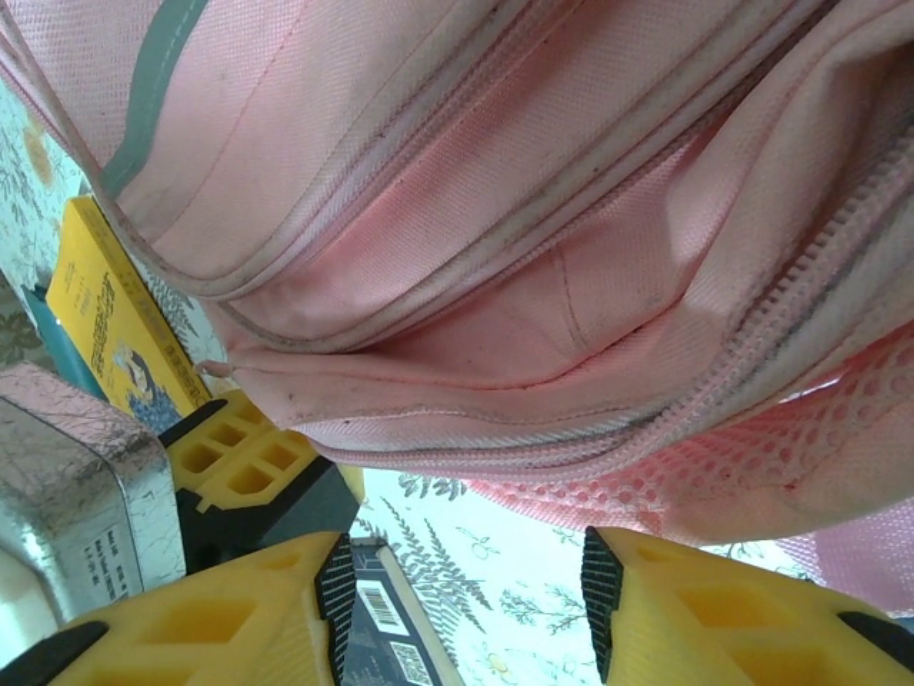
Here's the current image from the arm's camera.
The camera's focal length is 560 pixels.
Which way must the QR code at (x=407, y=653) move to reach the pink backpack at (x=569, y=256), left or right?
Right
With a forward move of 1.9 centimeters, do the fingertips end up beyond where they'd be level with the pink backpack at (x=569, y=256)?
Nope
In image coordinates, must the QR code at (x=407, y=653) move up or down to reach the pink backpack at (x=569, y=256)?
Up
